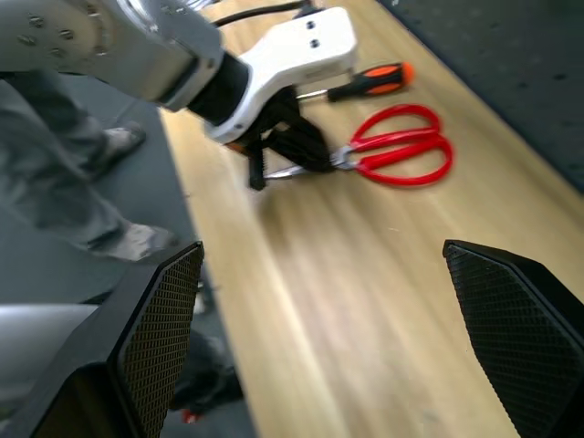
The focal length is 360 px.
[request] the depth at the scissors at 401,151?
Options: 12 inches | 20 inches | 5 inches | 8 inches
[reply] 12 inches
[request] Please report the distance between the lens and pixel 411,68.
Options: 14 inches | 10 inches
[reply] 14 inches
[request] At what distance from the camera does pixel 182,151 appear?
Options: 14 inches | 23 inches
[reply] 14 inches
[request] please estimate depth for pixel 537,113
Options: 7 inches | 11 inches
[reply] 11 inches
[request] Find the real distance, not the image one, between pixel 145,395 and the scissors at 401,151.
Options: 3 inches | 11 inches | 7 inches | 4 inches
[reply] 11 inches
